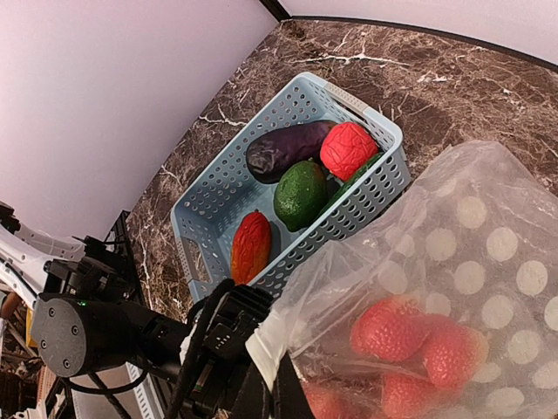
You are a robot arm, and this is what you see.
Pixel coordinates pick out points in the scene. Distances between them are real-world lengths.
Checking: how far is the point at [53, 201] from the point at [265, 285]? Roughly is fine. Reply in plain English.
Best guess: 695 mm.
Checking: how far is the point at [90, 186] from the point at [60, 138]? Roughly is fine. Reply in plain English.
Best guess: 158 mm.
Checking: how far is the point at [24, 107] from the point at [108, 372]? Roughly is fine. Reply in plain English.
Best guess: 652 mm.
Depth estimate for the point at [108, 372], please. Roughly is fine. Reply in plain English.
The depth is 546 mm.
